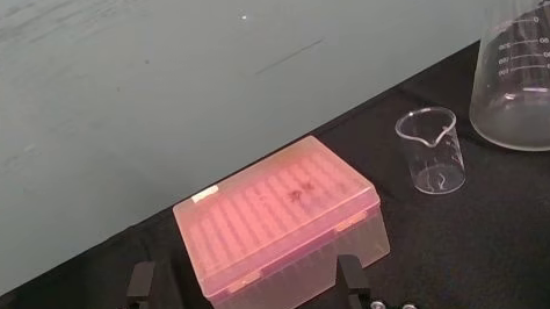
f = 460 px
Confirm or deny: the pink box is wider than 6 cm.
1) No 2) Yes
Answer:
2
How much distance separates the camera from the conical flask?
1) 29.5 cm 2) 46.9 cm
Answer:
1
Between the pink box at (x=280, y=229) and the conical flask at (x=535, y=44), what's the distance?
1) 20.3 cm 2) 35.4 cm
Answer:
1
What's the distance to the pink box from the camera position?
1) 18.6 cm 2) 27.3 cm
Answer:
2
